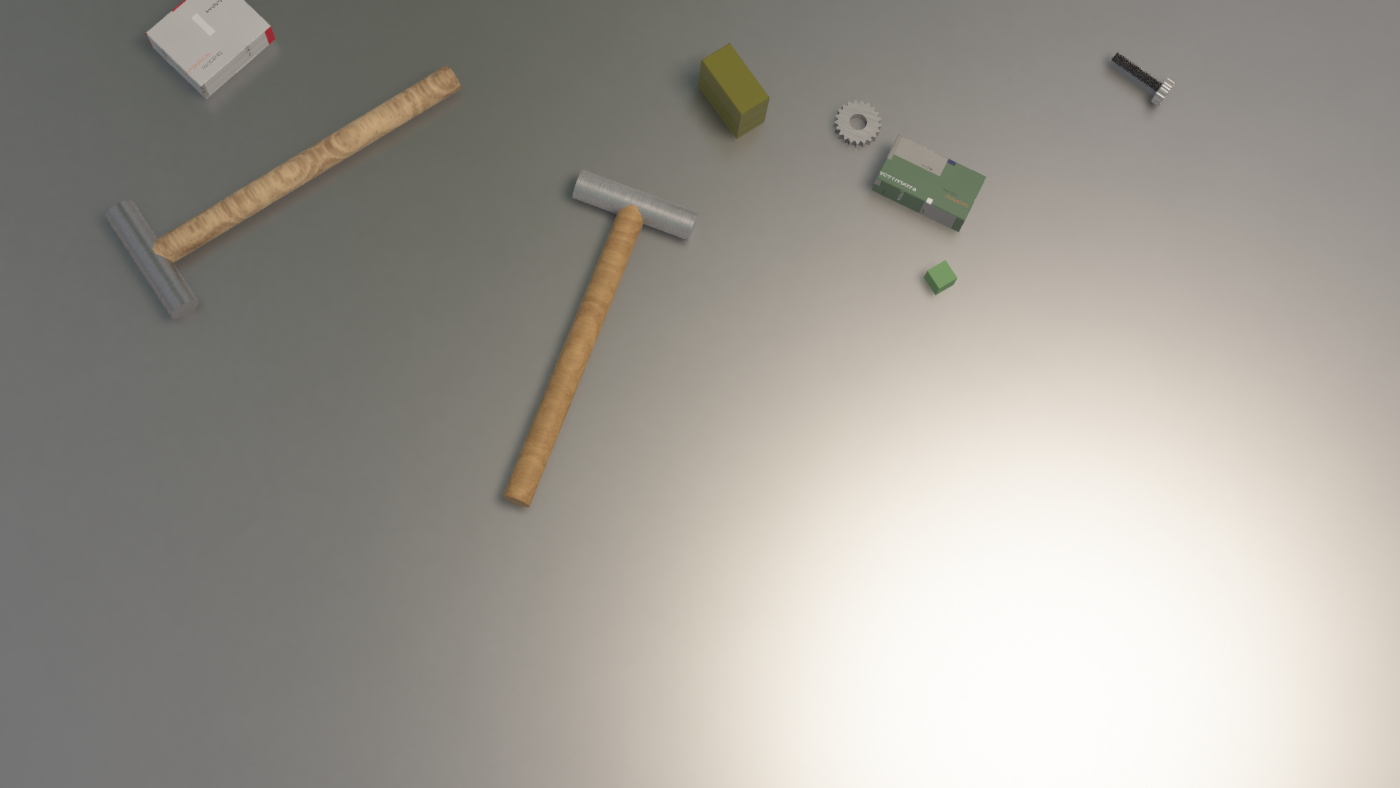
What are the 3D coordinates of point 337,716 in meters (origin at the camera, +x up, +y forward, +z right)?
(-0.268, 1.665, -0.301)

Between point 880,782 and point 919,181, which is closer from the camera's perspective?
point 880,782

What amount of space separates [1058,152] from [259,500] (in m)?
0.78

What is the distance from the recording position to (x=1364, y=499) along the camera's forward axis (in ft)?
5.78

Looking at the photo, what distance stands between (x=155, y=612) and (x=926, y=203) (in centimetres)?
75.3

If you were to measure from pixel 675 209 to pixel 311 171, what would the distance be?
1.058 feet

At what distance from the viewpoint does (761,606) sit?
67.24 inches

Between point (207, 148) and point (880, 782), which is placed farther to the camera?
point (207, 148)

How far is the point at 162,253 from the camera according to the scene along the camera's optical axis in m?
1.73

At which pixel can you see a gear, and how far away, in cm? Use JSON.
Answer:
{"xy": [861, 114], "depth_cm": 181.9}

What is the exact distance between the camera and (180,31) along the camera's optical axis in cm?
178.3

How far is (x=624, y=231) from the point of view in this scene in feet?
5.78

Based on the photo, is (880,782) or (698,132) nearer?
(880,782)

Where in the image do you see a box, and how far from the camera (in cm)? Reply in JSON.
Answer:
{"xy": [733, 90], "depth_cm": 176.7}

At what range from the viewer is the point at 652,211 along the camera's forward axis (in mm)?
1767

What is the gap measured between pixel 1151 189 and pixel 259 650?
89.0 cm

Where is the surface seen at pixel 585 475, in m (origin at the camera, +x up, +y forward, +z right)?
(-0.070, 1.729, -0.099)

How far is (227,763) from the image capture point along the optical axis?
165.0cm

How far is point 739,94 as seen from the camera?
1.77m
